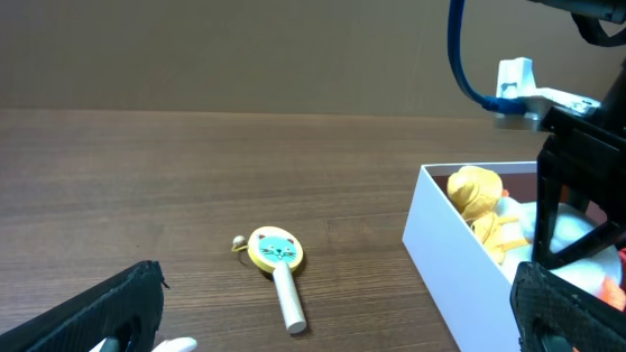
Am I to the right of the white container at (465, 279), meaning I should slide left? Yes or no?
No

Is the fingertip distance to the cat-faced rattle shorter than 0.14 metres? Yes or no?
No

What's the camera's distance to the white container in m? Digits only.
0.261

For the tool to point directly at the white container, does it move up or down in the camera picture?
down

